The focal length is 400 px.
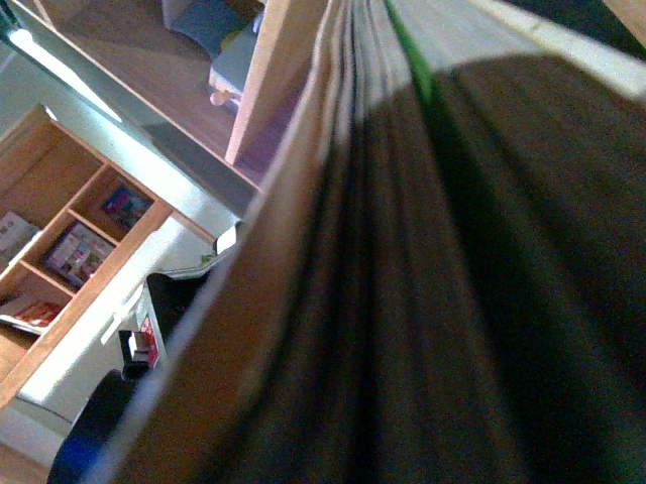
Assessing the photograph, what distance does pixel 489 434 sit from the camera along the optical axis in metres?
0.067

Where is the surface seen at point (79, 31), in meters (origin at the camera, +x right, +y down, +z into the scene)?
(-0.394, -0.348, 0.642)

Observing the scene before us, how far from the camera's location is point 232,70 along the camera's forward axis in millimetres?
601

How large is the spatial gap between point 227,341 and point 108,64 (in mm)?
737

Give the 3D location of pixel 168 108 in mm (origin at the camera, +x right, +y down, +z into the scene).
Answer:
(-259, -232, 668)

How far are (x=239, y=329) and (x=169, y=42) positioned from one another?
74.0 centimetres

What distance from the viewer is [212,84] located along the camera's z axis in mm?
656

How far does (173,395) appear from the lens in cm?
6.9

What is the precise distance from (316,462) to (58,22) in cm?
80.1

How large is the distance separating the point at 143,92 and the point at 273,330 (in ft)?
2.320

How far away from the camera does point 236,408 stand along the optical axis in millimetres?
67

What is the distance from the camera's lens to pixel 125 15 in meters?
0.659

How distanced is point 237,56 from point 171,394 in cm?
62.4

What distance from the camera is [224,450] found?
0.064 m

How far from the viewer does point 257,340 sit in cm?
7.3

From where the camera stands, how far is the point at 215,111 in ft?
2.245

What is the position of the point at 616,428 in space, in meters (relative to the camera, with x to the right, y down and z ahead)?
(0.051, 0.032, 0.070)
